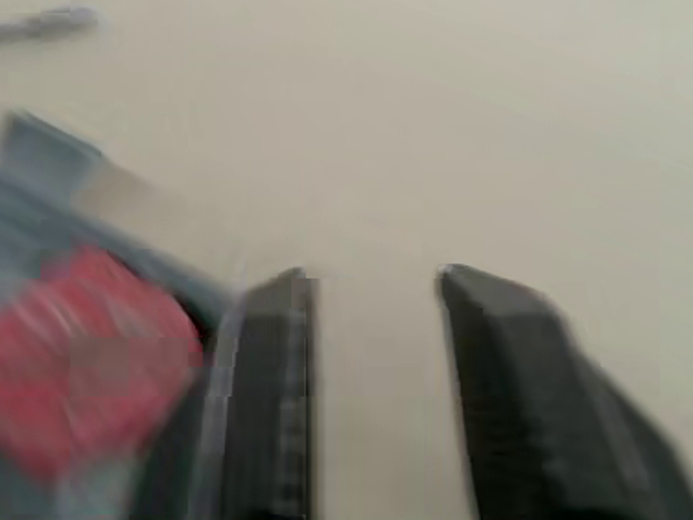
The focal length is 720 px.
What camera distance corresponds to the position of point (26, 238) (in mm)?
211

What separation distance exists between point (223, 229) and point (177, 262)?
22mm

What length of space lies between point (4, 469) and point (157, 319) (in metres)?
0.05

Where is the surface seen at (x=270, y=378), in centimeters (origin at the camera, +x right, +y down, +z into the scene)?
(-0.7, 1.1, 6.8)

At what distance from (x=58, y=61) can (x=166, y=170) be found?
0.322 feet

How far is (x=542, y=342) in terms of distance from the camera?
73mm

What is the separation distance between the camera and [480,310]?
0.08 metres

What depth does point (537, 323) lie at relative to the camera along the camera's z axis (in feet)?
0.25

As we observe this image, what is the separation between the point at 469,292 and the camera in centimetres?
8.7

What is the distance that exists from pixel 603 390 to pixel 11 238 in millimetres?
191

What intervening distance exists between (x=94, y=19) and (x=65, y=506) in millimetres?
262

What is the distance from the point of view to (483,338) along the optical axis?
0.258ft

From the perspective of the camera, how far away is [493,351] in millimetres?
75

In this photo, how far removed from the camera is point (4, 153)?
24.3 centimetres

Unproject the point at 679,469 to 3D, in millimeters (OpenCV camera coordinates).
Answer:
(29, 18, 65)

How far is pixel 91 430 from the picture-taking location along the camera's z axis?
0.16 meters

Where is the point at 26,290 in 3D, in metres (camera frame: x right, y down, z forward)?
(-0.089, 0.008, 0.196)
